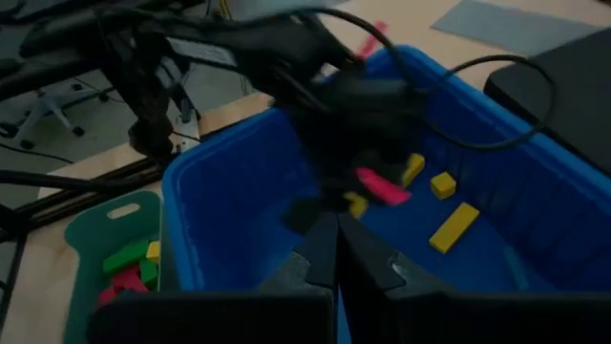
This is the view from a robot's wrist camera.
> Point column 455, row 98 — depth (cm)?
42.5 centimeters.
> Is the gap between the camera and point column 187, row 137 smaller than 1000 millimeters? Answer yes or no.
Yes.
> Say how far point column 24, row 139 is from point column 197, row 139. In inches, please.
84.9 inches.
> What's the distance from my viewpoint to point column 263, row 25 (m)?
0.299 meters.
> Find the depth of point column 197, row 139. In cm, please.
76.2 centimeters.
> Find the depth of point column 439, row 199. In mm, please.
539 millimeters.
